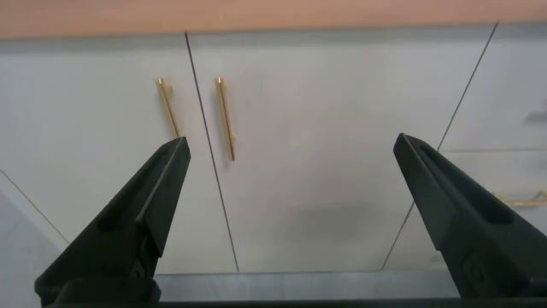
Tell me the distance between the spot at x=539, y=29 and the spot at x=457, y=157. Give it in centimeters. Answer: Around 22 cm
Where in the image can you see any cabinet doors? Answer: x=299, y=127
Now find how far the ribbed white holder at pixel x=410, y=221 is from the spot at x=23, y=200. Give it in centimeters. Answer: No ribbed white holder in this image
